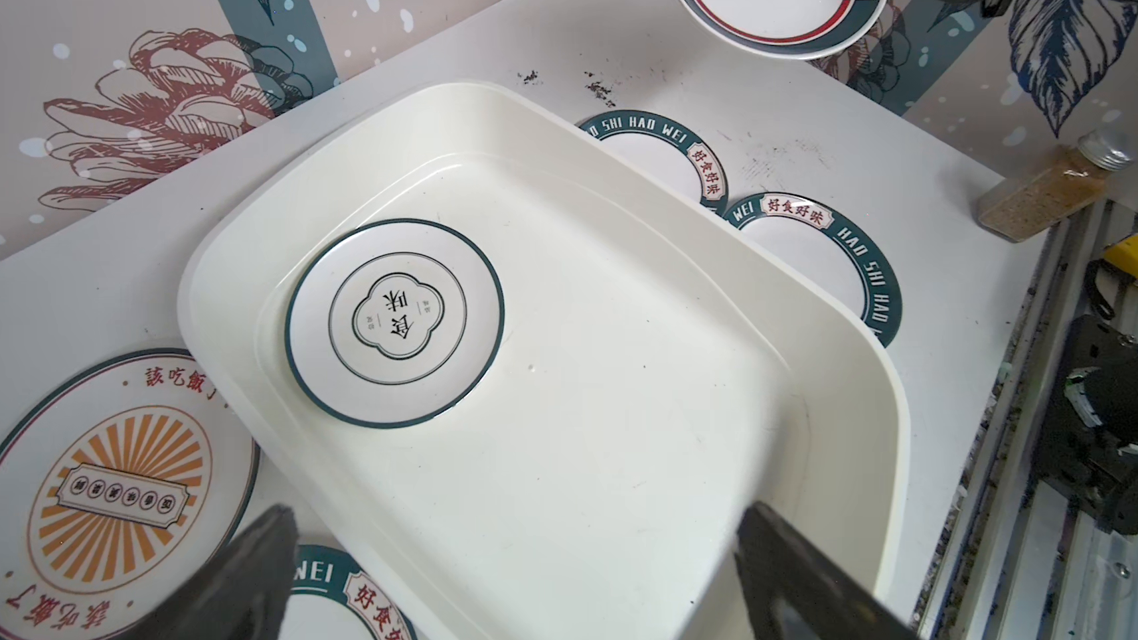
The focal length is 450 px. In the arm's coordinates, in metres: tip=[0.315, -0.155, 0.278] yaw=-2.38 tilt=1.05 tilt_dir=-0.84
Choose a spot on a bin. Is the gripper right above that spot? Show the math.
Bin: pixel (569, 500)
Going straight down, the gripper lands at: (490, 567)
Offset right in the image ≈ 0.058 m
Offset up in the image ≈ 0.039 m
Image right, in the arm's axes = (cos(yaw), sin(yaw)) = (cos(-2.38), sin(-2.38)) = (-0.724, -0.690)
Image up, in the arm's axes = (-sin(yaw), cos(yaw)) = (0.690, -0.724)
Move = offset right × image right + offset up × image up = 0.058 × (-0.724, -0.690) + 0.039 × (0.690, -0.724) = (-0.015, -0.068) m
New position = tip + move = (0.315, -0.155) + (-0.015, -0.068) = (0.300, -0.223) m
Length of the move = √((-0.015)² + (-0.068)²) = 0.070 m
Lined up (within 0.02 m)? 0.070 ≥ 0.02, so no
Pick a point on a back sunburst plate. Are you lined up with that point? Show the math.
Back sunburst plate: pixel (108, 500)
Going straight down, the gripper lands at: (490, 567)
Offset right in the image ≈ -0.268 m
Offset up in the image ≈ 0.037 m
Image right, in the arm's axes = (cos(yaw), sin(yaw)) = (cos(-2.38), sin(-2.38)) = (-0.724, -0.690)
Image up, in the arm's axes = (-sin(yaw), cos(yaw)) = (0.690, -0.724)
Move = offset right × image right + offset up × image up = -0.268 × (-0.724, -0.690) + 0.037 × (0.690, -0.724) = (0.220, 0.158) m
New position = tip + move = (0.315, -0.155) + (0.220, 0.158) = (0.535, 0.003) m
Length of the move = √(0.220² + 0.158²) = 0.271 m
Lined up (within 0.02 m)? 0.271 ≥ 0.02, so no
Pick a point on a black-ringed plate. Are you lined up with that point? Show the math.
Black-ringed plate: pixel (394, 324)
Going straight down, the gripper lands at: (490, 567)
Offset right in the image ≈ -0.088 m
Offset up in the image ≈ 0.167 m
Image right, in the arm's axes = (cos(yaw), sin(yaw)) = (cos(-2.38), sin(-2.38)) = (-0.724, -0.690)
Image up, in the arm's axes = (-sin(yaw), cos(yaw)) = (0.690, -0.724)
Move = offset right × image right + offset up × image up = -0.088 × (-0.724, -0.690) + 0.167 × (0.690, -0.724) = (0.179, -0.060) m
New position = tip + move = (0.315, -0.155) + (0.179, -0.060) = (0.494, -0.215) m
Length of the move = √(0.179² + (-0.060)²) = 0.189 m
Lined up (within 0.02 m)? 0.189 ≥ 0.02, so no
